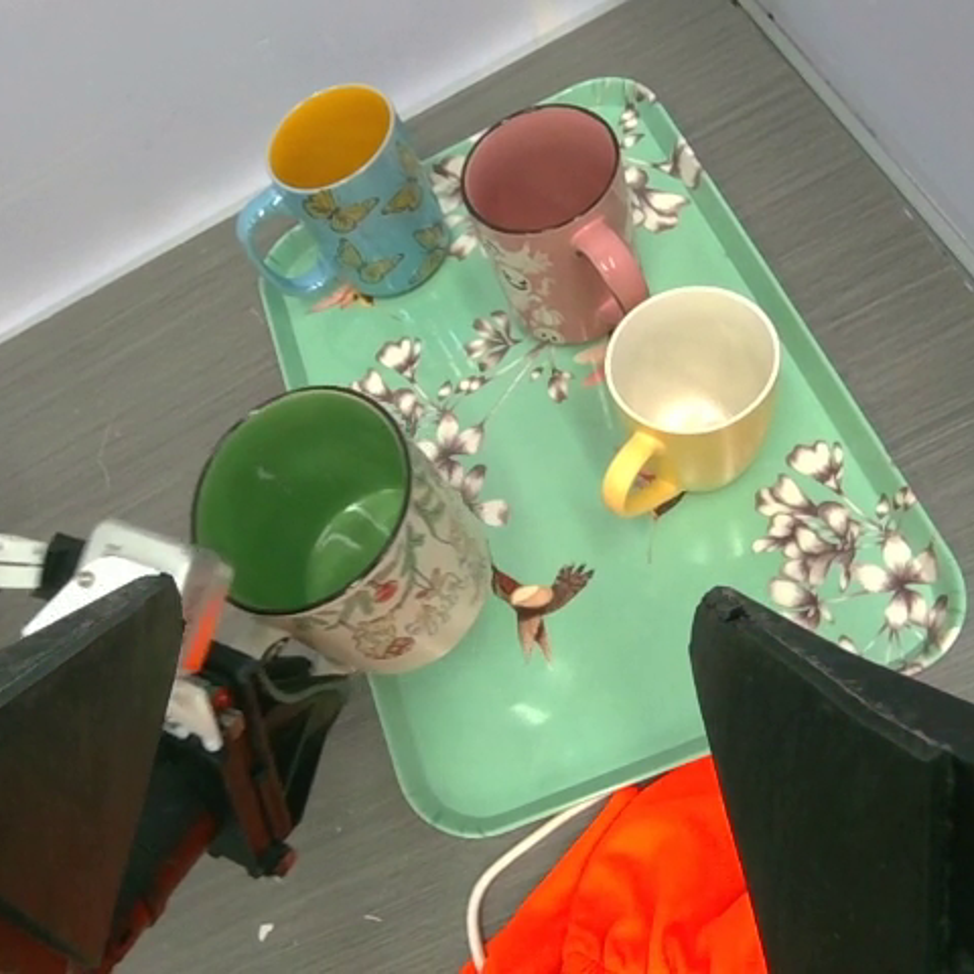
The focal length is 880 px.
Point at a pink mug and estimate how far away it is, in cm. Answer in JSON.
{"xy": [538, 181], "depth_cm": 48.7}
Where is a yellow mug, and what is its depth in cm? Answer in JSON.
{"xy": [694, 345], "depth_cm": 45.8}
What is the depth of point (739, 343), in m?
0.438
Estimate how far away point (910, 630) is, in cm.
43.9
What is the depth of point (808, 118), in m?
0.572
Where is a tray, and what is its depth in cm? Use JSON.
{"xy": [550, 715], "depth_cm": 47.9}
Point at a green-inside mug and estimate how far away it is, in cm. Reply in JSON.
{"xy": [329, 516], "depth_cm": 44.5}
